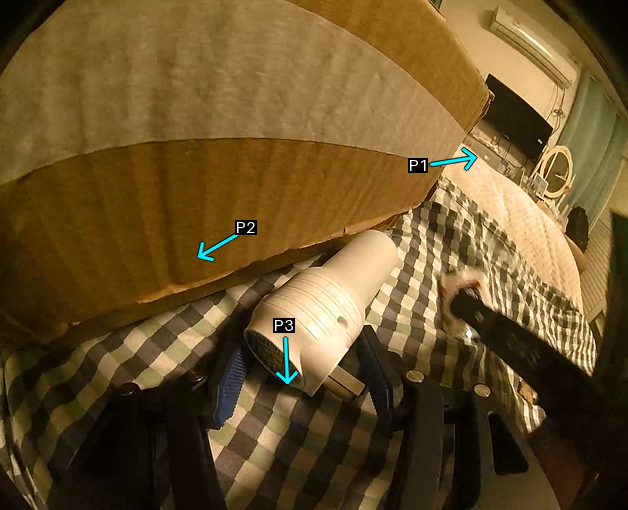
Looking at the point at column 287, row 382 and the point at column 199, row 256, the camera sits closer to the point at column 199, row 256.
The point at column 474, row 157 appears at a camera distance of 34.3 cm.
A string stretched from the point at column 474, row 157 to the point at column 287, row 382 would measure 49.1 cm.
